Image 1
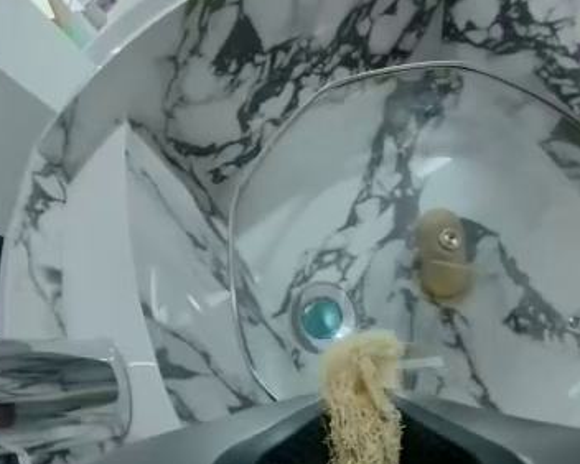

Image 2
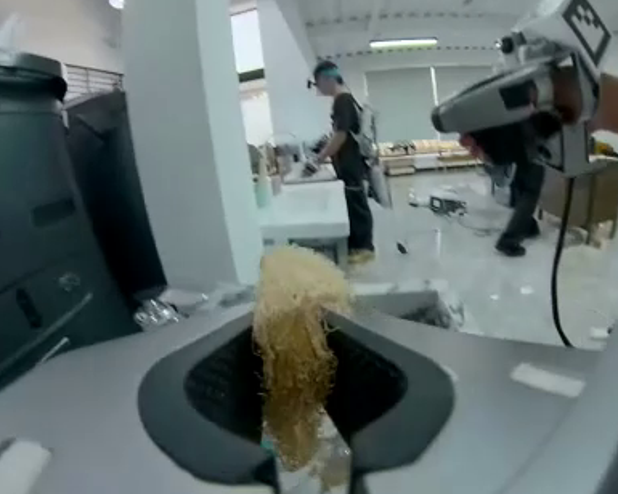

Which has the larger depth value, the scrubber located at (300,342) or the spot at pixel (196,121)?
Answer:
the spot at pixel (196,121)
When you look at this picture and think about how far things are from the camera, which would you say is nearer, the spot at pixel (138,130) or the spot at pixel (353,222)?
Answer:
the spot at pixel (138,130)
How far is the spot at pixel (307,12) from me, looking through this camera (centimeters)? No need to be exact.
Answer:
241 cm
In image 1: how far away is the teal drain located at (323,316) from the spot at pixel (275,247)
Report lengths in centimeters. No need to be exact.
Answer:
8 cm
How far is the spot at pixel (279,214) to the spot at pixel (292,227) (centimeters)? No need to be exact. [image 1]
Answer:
2 cm
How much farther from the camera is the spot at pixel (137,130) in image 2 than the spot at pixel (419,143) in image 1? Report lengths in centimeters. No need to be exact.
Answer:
25 cm
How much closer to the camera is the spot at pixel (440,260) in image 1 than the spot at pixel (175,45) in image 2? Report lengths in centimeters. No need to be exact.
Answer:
21 cm
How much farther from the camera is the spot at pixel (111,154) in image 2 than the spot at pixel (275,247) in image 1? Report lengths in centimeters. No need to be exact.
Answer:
39 cm
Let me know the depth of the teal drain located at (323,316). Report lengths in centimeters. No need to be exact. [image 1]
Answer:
20 cm
